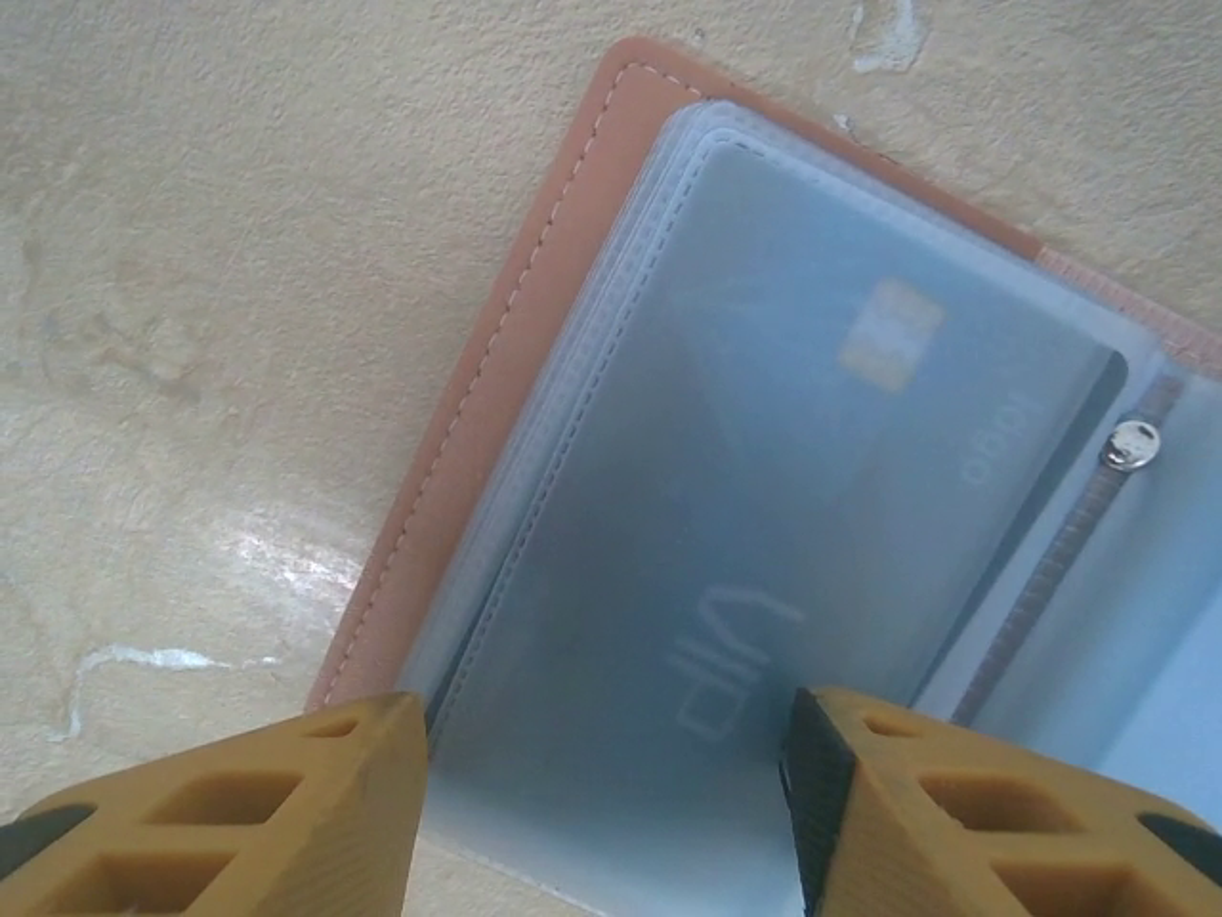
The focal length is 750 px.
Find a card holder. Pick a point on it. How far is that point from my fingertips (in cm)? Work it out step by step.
Where the fingertips would meet: pixel (611, 725), depth ≈ 9.4 cm
Card holder: pixel (816, 421), depth ≈ 8.7 cm
Ahead = object depth − fingertip depth = 8.7 − 9.4 = -0.7 cm
Right of the fingertips ≈ 2.3 cm
Down from the fingertips ≈ -3.8 cm
Total distance = √(ahead² + right² + down²) = √((-0.7)² + 2.3² + (-3.8)²) = 4.5 cm
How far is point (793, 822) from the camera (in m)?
0.095
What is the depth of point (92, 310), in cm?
10.4
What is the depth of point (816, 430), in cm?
8.7
